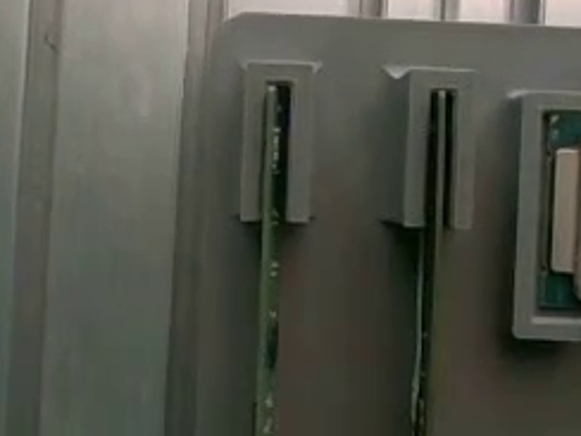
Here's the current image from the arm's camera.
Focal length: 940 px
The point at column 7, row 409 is 0 mm above the table.
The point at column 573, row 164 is 21 mm above the table.
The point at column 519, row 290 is 19 mm above the table.
